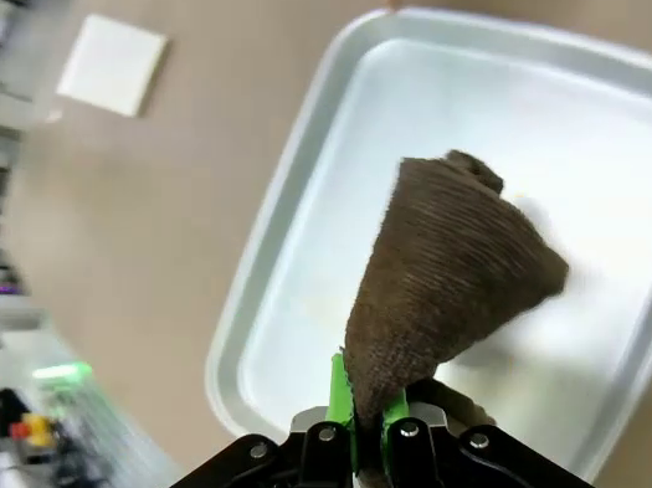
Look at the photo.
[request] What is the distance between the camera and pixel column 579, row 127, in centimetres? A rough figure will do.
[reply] roughly 26 centimetres
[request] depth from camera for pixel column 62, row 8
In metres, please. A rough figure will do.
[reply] roughly 3.08 metres
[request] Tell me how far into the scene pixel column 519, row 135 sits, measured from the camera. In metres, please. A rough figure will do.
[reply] roughly 0.28 metres
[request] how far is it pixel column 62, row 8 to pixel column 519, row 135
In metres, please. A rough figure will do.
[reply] roughly 4.18 metres
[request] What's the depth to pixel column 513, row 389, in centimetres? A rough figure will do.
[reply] roughly 27 centimetres
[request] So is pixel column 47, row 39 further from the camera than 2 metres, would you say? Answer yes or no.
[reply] yes
